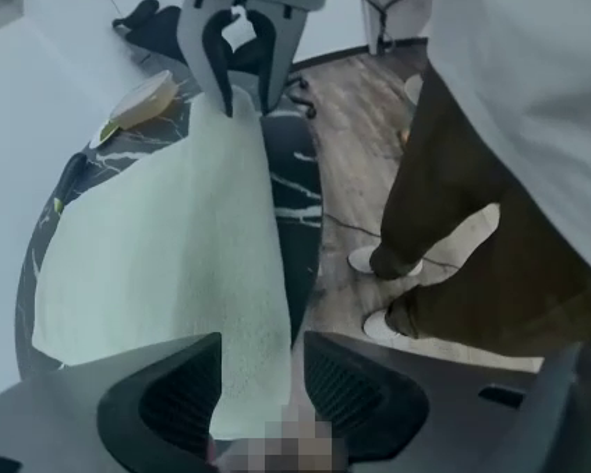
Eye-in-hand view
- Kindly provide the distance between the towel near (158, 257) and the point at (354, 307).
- 73.8 centimeters
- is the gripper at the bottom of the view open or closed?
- it's open, with a gap between its two fingers.
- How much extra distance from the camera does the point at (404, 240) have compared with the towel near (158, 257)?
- 30.5 centimeters
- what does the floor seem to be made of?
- wood or wood-look planks
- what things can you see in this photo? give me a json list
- ["pale green towel", "dark round table with white veins", "gripper fingers at the bottom", "another gripper at the top", "person in brown pants and white shoes", "floor", "tan object on the table"]
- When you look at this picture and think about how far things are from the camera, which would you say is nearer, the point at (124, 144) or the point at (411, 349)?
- the point at (124, 144)
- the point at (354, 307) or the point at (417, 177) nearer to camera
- the point at (417, 177)
